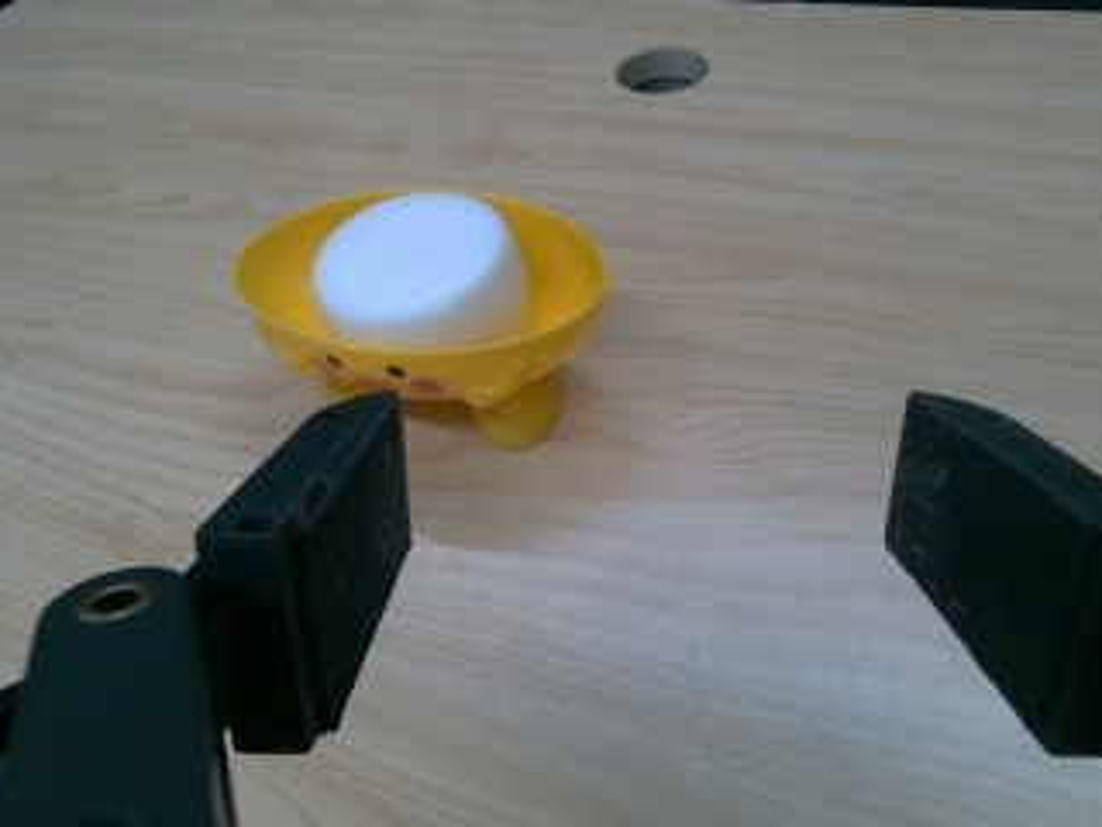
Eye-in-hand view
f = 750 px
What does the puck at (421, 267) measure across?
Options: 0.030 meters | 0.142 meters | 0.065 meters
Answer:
0.065 meters
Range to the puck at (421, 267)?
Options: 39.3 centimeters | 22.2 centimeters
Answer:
22.2 centimeters
